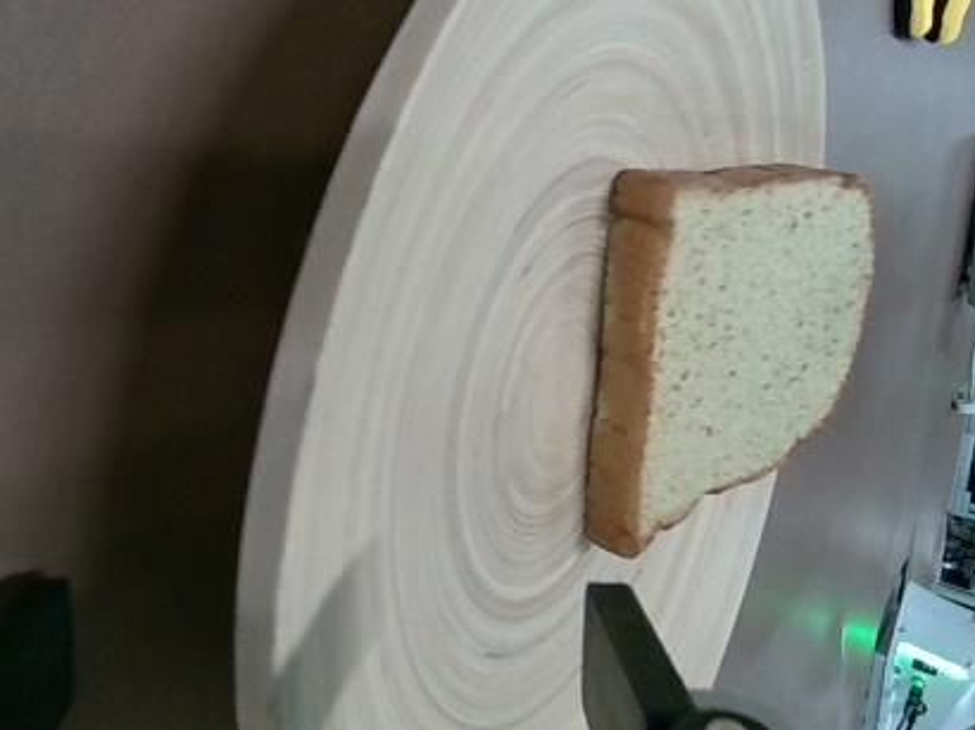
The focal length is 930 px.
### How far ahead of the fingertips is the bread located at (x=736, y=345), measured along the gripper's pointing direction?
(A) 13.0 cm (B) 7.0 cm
A

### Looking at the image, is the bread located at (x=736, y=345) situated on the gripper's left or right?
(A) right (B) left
A

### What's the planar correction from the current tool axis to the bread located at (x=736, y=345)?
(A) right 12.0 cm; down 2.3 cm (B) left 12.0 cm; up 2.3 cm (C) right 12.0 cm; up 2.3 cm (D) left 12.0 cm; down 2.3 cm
C

